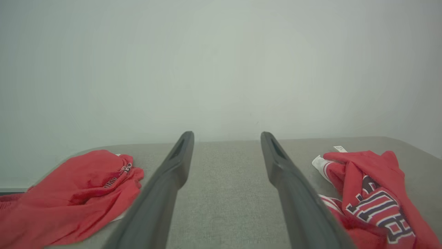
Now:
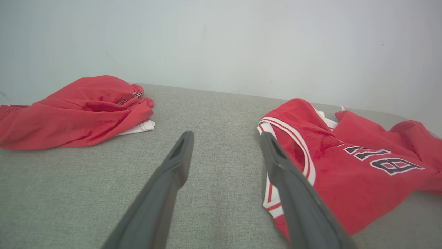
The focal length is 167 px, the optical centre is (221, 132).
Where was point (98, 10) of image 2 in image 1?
[85, 79]
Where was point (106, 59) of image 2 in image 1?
[96, 121]
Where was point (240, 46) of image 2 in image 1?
[224, 94]
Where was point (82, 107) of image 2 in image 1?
[69, 200]
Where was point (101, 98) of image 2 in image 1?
[88, 182]
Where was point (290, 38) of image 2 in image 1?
[269, 81]
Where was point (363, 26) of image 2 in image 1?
[334, 61]
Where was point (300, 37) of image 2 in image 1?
[279, 79]
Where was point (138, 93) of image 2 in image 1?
[128, 166]
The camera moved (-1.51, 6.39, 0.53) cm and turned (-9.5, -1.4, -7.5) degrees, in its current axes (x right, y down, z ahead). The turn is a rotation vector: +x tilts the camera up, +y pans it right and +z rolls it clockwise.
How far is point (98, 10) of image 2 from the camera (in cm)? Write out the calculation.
In image 1: (85, 79)
Lens distortion: too large to triangulate
Estimated depth: about 48.2 cm
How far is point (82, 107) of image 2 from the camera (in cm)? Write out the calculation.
In image 1: (69, 200)
Lens distortion: too large to triangulate
Estimated depth: about 22.5 cm
